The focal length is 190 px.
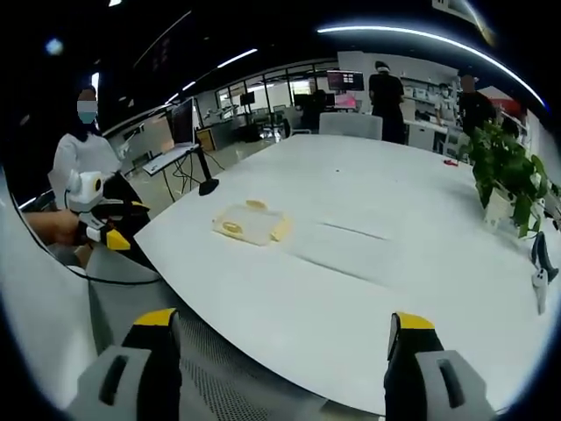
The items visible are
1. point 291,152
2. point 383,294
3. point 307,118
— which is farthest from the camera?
point 307,118

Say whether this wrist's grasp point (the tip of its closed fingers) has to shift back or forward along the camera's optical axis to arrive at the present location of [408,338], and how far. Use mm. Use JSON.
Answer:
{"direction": "back", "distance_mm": 68}

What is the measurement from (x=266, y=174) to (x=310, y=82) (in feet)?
14.91

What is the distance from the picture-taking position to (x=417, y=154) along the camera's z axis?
26.63 inches

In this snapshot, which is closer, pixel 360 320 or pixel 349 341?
pixel 349 341

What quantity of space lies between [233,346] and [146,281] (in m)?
0.24

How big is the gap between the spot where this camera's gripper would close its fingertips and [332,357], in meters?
0.14

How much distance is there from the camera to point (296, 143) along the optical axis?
97.6 cm

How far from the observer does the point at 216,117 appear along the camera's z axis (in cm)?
465.8

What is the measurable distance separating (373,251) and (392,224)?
0.10 metres

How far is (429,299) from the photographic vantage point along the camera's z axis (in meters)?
0.21

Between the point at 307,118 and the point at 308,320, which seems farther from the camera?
the point at 307,118

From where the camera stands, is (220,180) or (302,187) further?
(220,180)

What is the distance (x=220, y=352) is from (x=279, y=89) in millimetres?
5387

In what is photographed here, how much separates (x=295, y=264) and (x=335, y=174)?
0.39 meters

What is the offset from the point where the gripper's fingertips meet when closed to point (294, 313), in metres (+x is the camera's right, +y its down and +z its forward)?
(0.007, 0.077, 0.123)

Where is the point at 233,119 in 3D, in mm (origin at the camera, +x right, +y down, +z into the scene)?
(-1347, -2919, 4456)

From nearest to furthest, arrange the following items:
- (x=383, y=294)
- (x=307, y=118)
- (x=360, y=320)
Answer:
(x=360, y=320)
(x=383, y=294)
(x=307, y=118)

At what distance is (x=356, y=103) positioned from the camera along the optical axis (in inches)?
94.92

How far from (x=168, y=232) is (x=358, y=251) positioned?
500mm

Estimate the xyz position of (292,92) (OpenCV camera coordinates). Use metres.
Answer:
(0.273, -3.421, 3.919)

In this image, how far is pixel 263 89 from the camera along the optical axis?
13.601ft

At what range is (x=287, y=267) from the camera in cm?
32.1

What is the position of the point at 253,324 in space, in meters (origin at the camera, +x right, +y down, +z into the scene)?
(-0.042, 0.149, 0.243)

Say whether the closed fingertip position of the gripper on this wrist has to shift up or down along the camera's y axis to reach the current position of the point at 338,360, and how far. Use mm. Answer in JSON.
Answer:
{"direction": "down", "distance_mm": 120}

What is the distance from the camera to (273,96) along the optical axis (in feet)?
13.68

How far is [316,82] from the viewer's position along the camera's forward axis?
3545 mm
